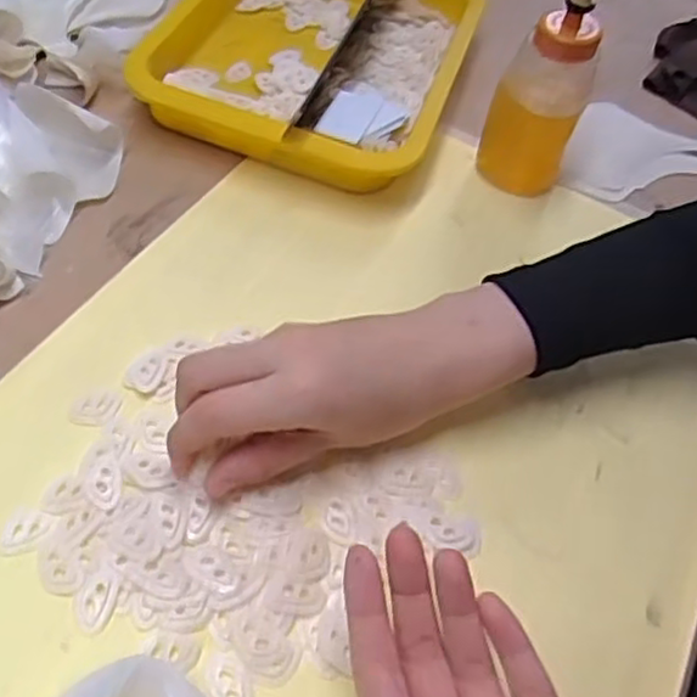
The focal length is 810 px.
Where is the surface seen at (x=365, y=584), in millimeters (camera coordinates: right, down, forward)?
(5, 85, 316)

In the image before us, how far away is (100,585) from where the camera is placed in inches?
13.25

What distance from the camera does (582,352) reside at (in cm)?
41.9

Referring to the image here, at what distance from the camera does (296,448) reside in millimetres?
360

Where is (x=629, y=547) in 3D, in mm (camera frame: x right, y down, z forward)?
(121, 86, 397)

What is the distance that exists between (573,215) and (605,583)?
23.3 centimetres

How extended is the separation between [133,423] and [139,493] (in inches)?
1.44

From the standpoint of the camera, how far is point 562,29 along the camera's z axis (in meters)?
0.45

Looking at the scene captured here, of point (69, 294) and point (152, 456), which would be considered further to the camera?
point (69, 294)

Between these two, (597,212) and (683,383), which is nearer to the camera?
(683,383)

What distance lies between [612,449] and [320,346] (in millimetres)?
164

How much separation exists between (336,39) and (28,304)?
12.75 inches

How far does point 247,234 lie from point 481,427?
16.4cm

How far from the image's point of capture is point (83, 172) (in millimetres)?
460

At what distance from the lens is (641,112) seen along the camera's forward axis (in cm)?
60.2

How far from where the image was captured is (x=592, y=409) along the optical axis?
441 mm

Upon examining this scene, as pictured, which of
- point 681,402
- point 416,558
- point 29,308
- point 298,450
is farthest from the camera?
point 681,402

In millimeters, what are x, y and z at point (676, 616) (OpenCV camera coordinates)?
(134, 110, 382)

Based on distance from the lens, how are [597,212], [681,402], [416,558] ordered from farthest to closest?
[597,212] > [681,402] > [416,558]

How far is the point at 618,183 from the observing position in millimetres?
549

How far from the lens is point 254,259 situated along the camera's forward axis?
1.495 feet

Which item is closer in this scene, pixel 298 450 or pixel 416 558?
pixel 416 558

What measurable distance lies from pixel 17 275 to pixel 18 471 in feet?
0.36
